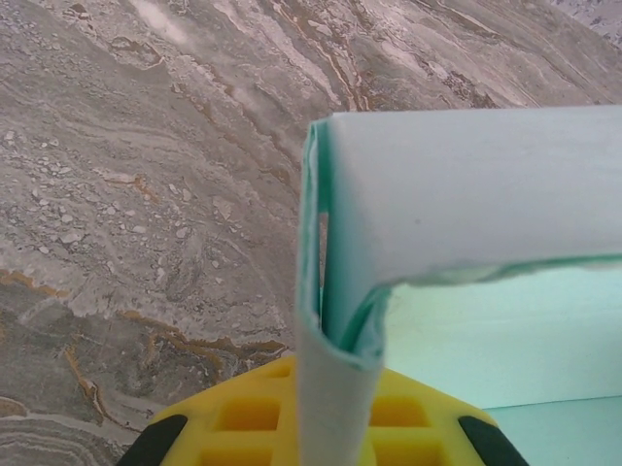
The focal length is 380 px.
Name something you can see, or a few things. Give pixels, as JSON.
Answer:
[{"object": "paper box", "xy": [466, 194]}]

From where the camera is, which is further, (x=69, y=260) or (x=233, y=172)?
(x=233, y=172)

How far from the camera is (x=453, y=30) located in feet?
0.998

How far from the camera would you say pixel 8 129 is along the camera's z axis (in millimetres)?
141

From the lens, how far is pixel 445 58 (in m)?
0.283

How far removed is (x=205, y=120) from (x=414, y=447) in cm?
16.1

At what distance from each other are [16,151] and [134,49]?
7.1 centimetres

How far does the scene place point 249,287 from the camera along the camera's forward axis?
0.515 feet

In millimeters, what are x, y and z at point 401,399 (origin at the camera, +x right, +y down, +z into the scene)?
(16, 31, 70)

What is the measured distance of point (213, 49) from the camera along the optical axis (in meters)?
0.195

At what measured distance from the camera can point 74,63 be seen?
16.1 centimetres

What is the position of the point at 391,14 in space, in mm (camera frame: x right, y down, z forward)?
(55, -160, 275)

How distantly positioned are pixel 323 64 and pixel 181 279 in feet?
0.499

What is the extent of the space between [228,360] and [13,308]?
73mm

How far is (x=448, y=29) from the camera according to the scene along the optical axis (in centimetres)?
30.1

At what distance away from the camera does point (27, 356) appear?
119 mm

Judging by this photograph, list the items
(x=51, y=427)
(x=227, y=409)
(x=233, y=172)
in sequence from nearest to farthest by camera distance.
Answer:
(x=227, y=409) → (x=51, y=427) → (x=233, y=172)

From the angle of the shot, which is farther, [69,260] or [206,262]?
[206,262]
